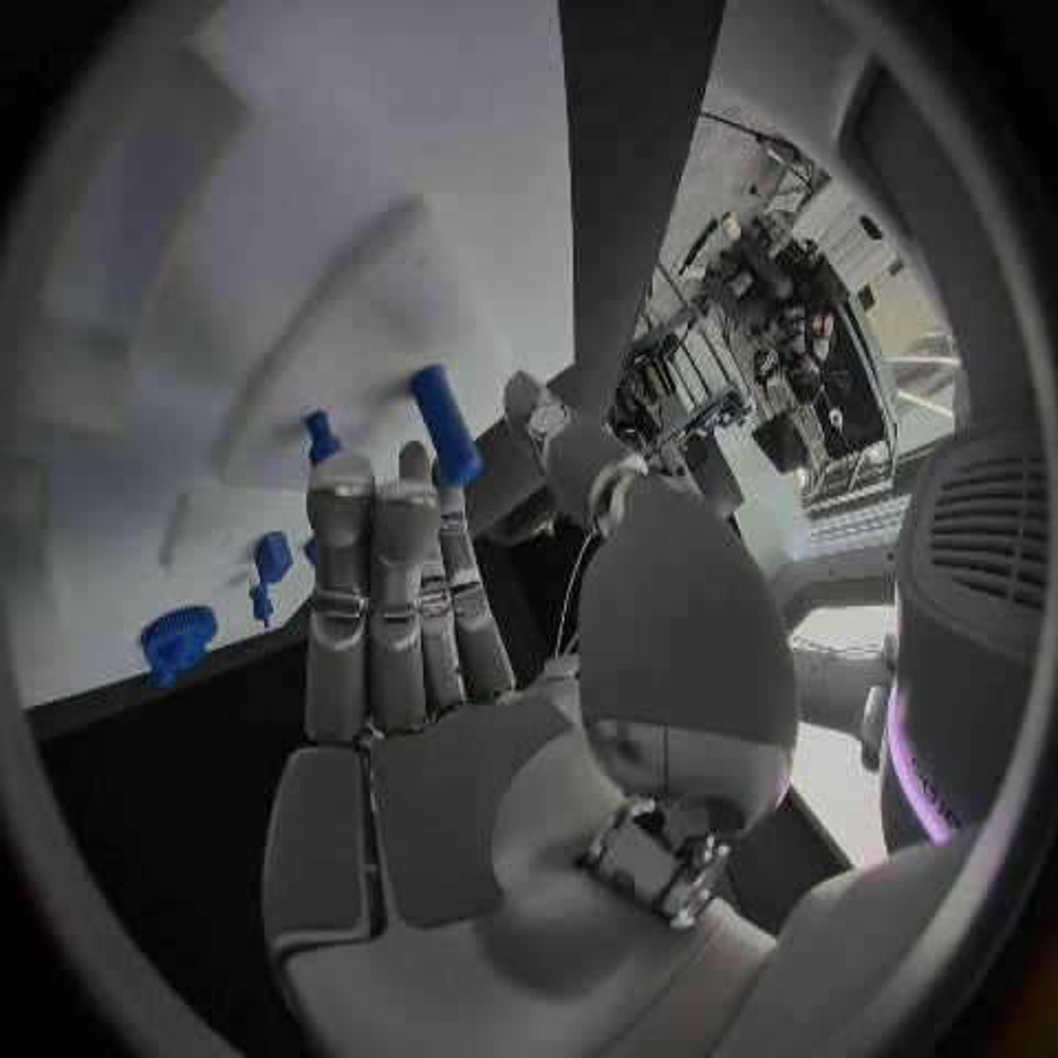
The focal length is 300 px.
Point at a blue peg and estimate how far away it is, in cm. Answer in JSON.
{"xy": [444, 424], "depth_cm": 11.3}
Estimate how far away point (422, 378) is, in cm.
11.5
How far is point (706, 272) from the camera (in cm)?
162.1
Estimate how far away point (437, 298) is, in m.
0.092
